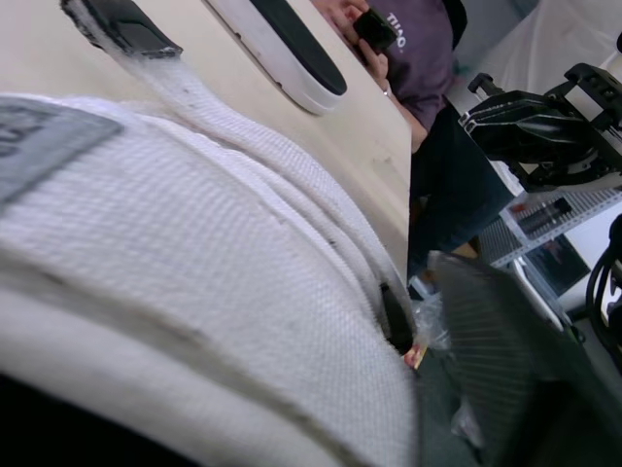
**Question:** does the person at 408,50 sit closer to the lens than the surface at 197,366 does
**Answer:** no

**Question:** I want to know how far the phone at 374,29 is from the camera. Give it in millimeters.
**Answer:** 760 millimeters

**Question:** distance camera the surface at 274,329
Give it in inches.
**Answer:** 2.9 inches

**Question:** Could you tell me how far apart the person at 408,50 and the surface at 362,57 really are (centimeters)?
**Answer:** 22.2 centimeters

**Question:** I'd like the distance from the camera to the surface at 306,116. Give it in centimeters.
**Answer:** 30.7 centimeters

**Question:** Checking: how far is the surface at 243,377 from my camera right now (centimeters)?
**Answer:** 6.8 centimeters

